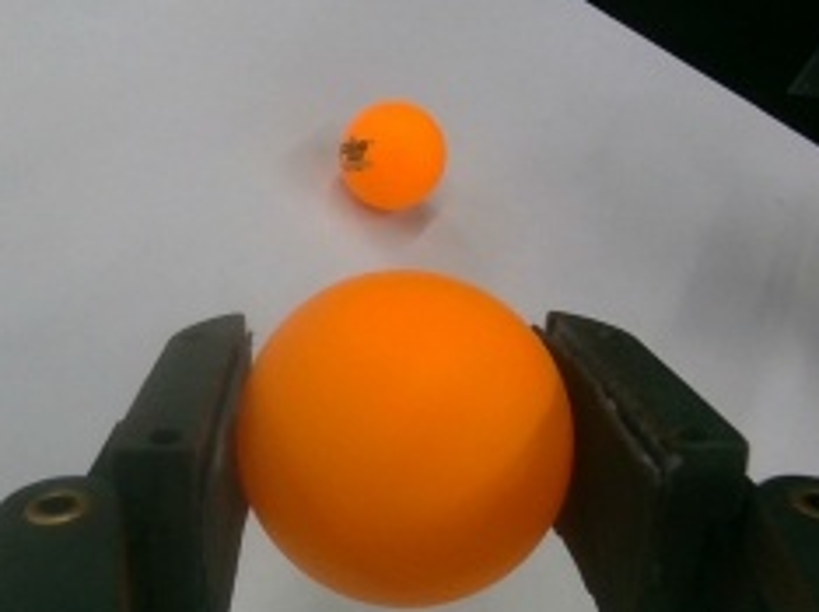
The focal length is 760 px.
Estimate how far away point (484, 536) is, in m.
0.069
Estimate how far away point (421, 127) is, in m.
0.271
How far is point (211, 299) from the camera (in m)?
0.245
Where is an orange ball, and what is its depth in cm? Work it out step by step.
Position in the image: (390, 152)
Edges: (355, 194), (429, 119)
Apparent span = √((429 - 355)² + (194 - 119)²) = 105 px
Physical span ≈ 3.7 cm
Depth = focal length · physical span / apparent span = 760 · 3.7 / 105 = 26.8 cm
